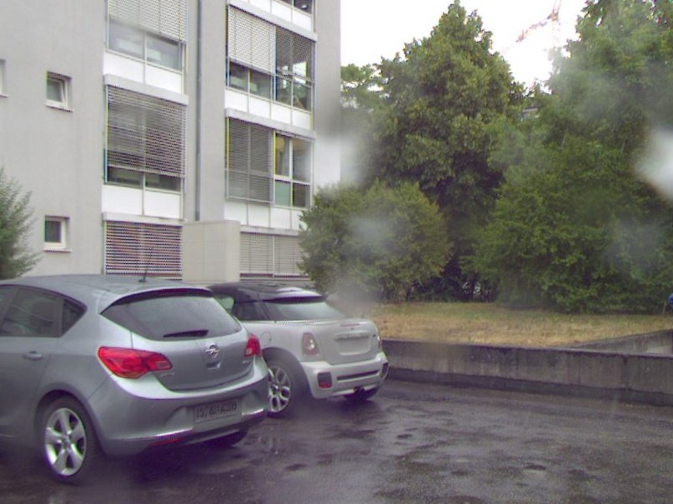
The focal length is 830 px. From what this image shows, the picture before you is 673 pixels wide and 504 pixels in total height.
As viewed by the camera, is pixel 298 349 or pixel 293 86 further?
pixel 293 86

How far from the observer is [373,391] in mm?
9886

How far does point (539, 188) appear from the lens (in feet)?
60.2

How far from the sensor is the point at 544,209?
59.1ft

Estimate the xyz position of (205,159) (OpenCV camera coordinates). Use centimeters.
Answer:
(-354, -239, 2239)

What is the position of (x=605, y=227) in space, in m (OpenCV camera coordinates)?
(5.48, -0.48, 16.85)

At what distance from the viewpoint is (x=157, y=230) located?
2213 cm

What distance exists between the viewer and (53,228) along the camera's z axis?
18.3 m

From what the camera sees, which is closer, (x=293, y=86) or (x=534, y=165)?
(x=534, y=165)

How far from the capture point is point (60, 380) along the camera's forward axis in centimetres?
600

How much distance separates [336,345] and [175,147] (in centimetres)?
1379

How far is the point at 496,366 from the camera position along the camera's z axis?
9975 mm

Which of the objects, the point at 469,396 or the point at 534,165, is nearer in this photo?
the point at 469,396

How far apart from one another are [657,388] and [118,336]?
18.9ft

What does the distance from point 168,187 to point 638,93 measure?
39.3 ft

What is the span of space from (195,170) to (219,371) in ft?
53.1

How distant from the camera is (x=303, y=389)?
28.7 feet

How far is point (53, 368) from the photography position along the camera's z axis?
6.12 m

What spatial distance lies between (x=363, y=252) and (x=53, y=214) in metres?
7.48

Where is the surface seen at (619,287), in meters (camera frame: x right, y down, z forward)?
(6.04, 0.73, 17.68)

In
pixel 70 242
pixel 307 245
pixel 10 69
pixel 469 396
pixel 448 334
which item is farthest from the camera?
pixel 307 245

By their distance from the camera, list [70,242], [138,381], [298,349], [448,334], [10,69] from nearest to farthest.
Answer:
1. [138,381]
2. [298,349]
3. [448,334]
4. [10,69]
5. [70,242]

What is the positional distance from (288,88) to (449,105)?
11.7 m
